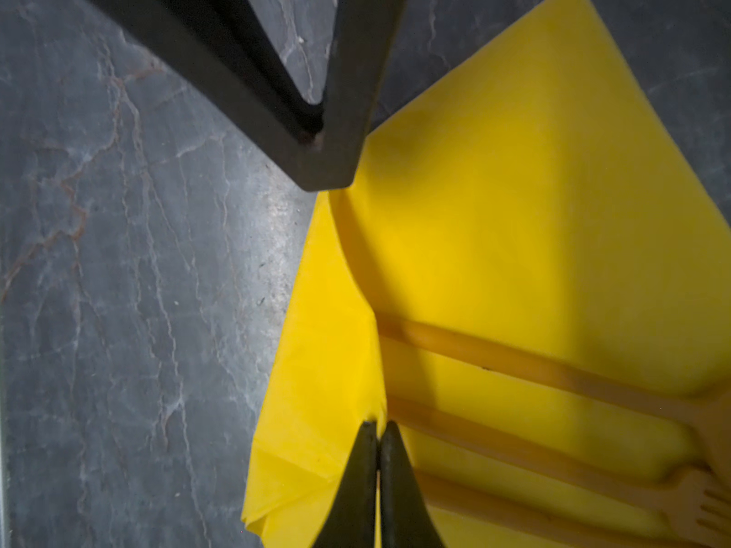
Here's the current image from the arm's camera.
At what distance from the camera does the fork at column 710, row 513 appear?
0.099m

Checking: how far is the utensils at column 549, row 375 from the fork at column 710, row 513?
0.064m

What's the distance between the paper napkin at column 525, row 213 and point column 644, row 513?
0.107m

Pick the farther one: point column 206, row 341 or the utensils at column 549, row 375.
point column 206, row 341

